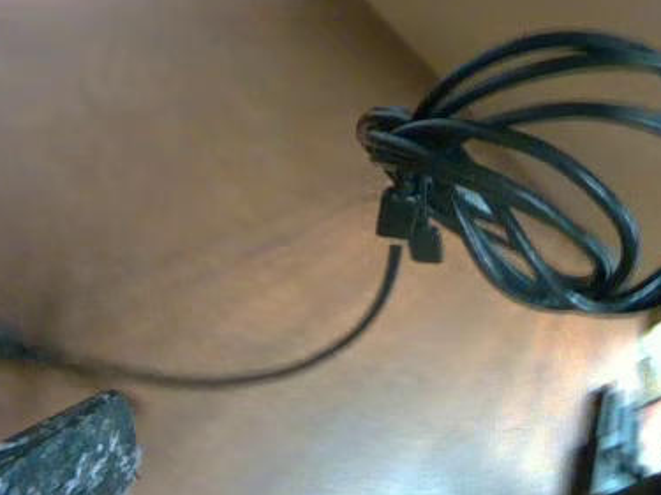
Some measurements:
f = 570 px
depth from camera for the surface at (x=22, y=90)
I'd say 42.1 cm.
From the camera, how far is the surface at (x=224, y=217)?
I'd estimate 45.6 cm.
Say the depth of the surface at (x=510, y=7).
The depth is 87.9 cm.
Distance of the surface at (x=439, y=4) from the lens?
About 94.0 cm from the camera.
Estimate the distance that separates the surface at (x=439, y=4) and the surface at (x=510, y=7).
~12.3 cm
Who's farther from the camera here, the surface at (x=101, y=427) or the surface at (x=360, y=413)?
The surface at (x=360, y=413), it's more distant.
